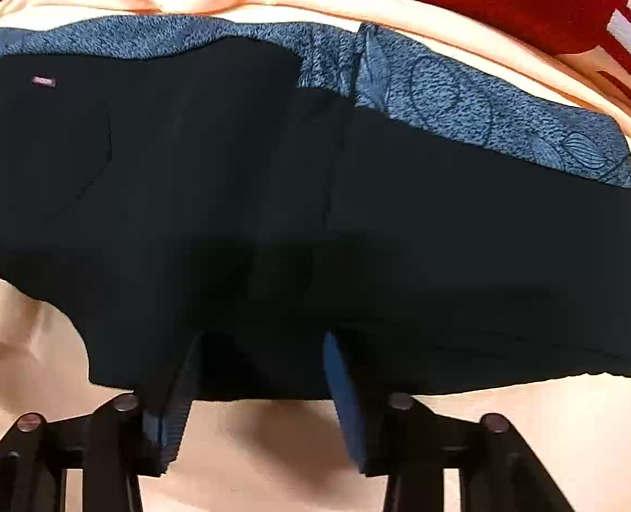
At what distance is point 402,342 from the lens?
0.129 meters

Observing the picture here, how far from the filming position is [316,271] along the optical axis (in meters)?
0.132

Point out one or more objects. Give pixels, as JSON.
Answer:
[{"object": "peach cloth", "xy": [562, 446]}]

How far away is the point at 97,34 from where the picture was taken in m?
0.163

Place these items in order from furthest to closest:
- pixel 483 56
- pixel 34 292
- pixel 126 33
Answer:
pixel 483 56
pixel 126 33
pixel 34 292

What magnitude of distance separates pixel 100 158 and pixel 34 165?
0.045m

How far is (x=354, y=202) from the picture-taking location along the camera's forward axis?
139 mm

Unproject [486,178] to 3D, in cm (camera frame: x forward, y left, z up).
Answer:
(14.7, -8.5, 3.7)

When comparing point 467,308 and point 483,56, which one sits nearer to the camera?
point 467,308

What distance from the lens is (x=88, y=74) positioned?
6.35 inches

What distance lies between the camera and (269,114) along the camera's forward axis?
14.8 cm

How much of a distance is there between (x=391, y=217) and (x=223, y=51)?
0.430ft

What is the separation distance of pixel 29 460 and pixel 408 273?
0.449ft

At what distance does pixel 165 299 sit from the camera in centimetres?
12.6

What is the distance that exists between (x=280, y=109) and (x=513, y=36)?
8.76 inches

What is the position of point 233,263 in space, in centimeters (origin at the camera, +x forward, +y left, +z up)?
(13.3, 3.3, -0.3)

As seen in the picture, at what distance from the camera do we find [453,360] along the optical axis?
0.133 metres
